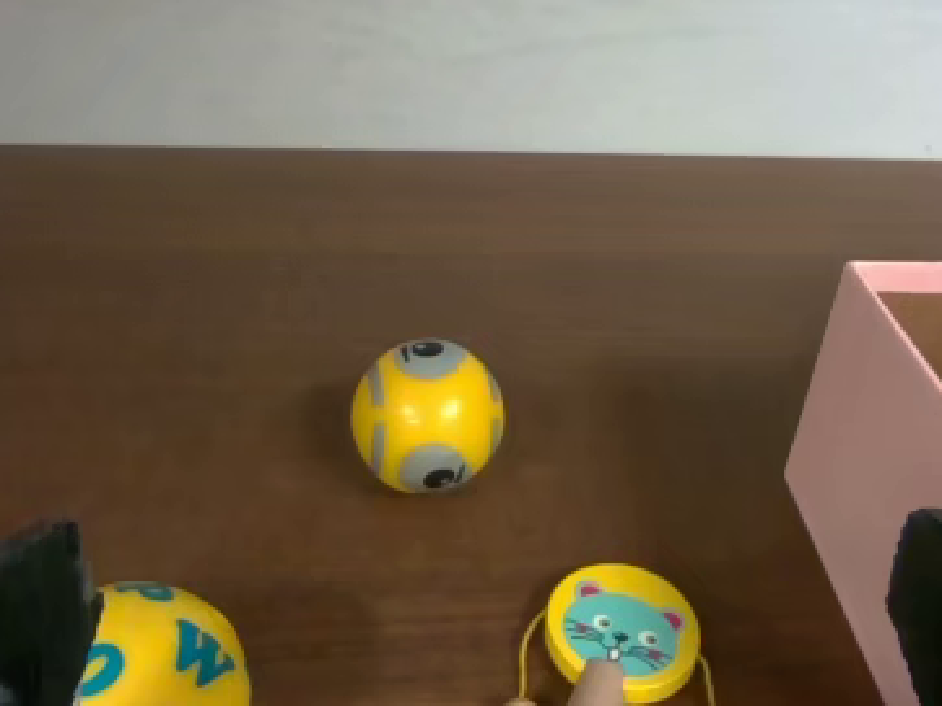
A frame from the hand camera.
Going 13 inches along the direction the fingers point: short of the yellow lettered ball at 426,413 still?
Nope
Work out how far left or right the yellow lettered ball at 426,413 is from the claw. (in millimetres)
left: 26
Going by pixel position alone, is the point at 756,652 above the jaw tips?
Nope
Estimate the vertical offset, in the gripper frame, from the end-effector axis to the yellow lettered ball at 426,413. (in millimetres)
down: 111
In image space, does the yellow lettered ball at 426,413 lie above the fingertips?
Yep
